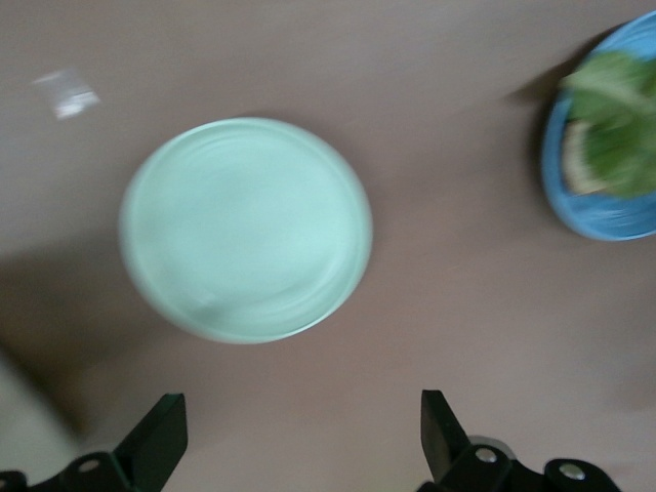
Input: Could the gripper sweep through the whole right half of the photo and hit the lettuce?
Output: yes
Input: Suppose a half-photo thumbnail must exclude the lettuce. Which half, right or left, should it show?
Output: left
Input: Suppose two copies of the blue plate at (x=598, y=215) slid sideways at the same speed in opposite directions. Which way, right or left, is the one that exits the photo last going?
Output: left
